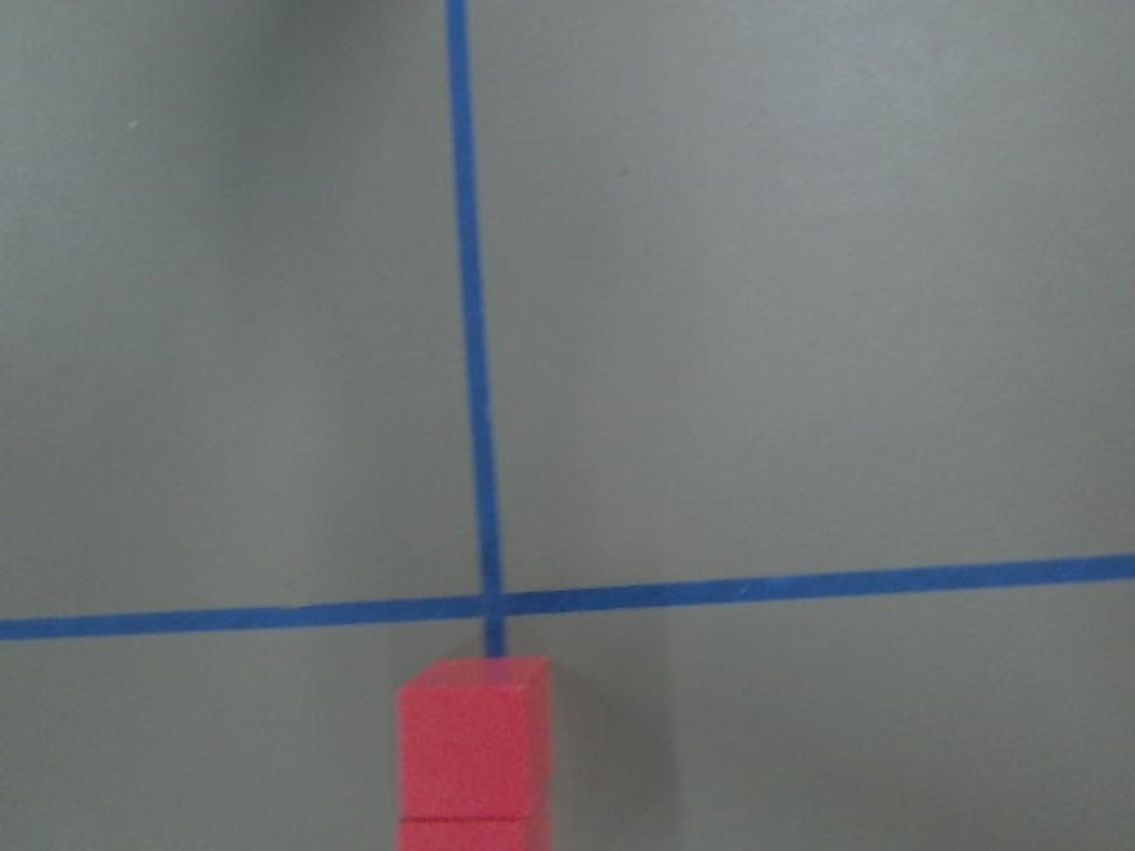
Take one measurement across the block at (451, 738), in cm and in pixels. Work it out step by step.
Actual span: about 6.3 cm
Edge pixels: (399, 738), (550, 738)
Span in the image = 550 - 399 = 151 px
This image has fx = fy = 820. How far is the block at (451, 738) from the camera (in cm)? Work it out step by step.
Depth = focal length * actual span / span in the image = 820 * 6.3 / 151 = 34.2 cm
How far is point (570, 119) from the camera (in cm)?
37.6
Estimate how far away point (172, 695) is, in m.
0.39
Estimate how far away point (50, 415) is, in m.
0.41
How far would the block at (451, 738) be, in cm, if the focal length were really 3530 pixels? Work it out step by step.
Depth = focal length * actual span / span in the image = 3530 * 6.3 / 151 = 147.3 cm
